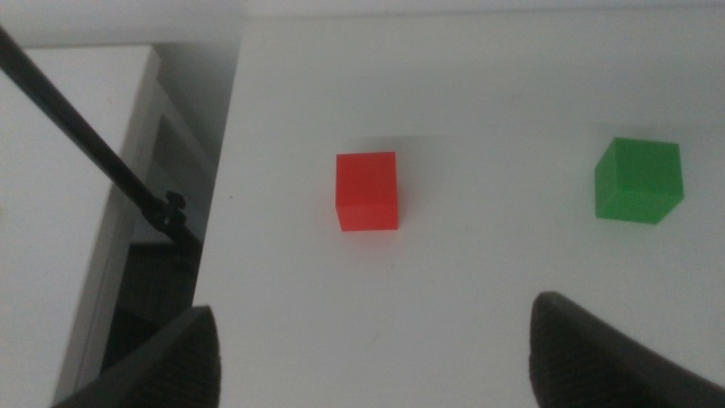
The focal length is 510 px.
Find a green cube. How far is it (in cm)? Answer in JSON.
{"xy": [638, 173], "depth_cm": 40.7}
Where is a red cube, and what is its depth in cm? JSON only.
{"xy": [366, 194], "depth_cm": 41.4}
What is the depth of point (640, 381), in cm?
7.7
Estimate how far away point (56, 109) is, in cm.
37.2
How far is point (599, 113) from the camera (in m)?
0.494
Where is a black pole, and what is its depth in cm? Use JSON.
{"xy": [162, 213], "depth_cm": 51.7}
